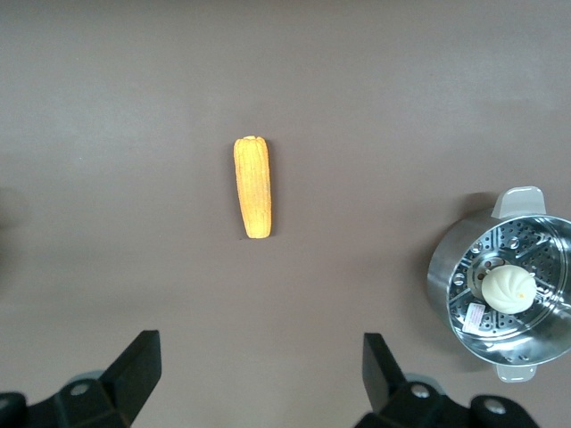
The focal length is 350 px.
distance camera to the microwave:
Not visible
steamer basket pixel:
<500, 291>
